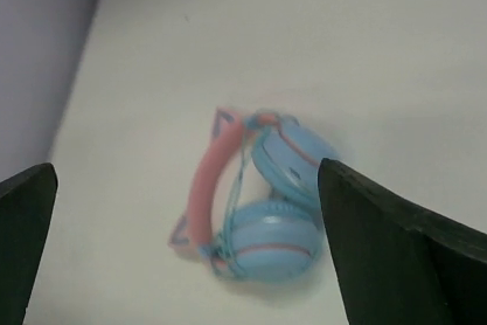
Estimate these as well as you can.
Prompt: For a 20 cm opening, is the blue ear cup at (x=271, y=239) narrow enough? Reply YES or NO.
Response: YES

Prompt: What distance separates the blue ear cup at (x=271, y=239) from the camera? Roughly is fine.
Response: 38 cm

